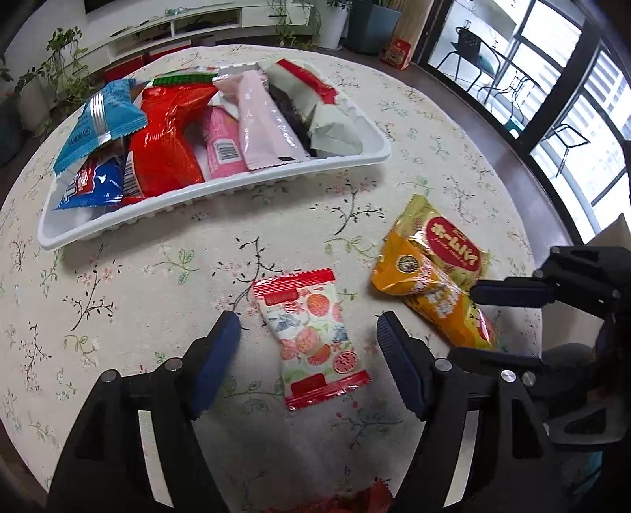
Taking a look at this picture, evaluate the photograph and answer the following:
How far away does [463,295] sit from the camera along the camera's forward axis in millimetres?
123

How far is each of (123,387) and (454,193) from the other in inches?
10.41

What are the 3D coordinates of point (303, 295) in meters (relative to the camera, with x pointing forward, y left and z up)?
(0.130, 0.002, -0.023)

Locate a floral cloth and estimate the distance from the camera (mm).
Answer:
(157, 284), 121 mm

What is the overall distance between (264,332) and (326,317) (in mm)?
34

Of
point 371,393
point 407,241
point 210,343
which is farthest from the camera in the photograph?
point 407,241

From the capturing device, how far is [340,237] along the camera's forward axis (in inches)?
5.97

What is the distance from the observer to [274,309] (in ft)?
0.406

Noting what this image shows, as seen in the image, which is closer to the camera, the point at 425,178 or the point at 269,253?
the point at 269,253

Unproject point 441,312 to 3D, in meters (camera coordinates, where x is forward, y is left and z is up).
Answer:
(0.126, -0.079, -0.035)

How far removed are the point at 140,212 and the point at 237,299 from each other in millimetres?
75

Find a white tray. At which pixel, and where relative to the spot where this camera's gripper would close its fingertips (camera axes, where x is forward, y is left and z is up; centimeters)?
(222, 183), offset (-0.6, 4.7, 7.3)

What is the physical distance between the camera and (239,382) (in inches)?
4.17

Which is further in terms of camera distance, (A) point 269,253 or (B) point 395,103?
(B) point 395,103

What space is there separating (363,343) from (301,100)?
0.181 meters

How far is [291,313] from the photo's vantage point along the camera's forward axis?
0.125 meters

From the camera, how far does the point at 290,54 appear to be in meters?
0.296

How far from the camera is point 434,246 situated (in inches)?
5.60

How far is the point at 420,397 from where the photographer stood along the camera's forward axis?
0.062 metres
